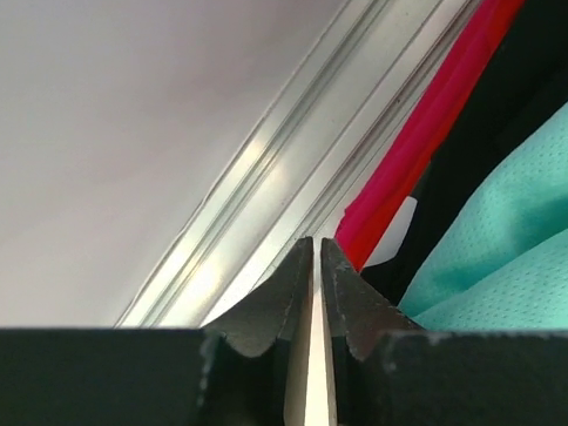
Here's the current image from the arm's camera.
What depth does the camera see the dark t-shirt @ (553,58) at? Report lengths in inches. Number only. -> 4.3
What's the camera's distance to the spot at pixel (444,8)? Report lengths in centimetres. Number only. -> 20.0
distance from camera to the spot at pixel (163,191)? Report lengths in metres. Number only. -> 0.249
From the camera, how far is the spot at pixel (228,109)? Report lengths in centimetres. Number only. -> 23.8
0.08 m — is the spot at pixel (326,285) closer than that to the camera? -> No
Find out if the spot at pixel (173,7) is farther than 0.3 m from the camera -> No
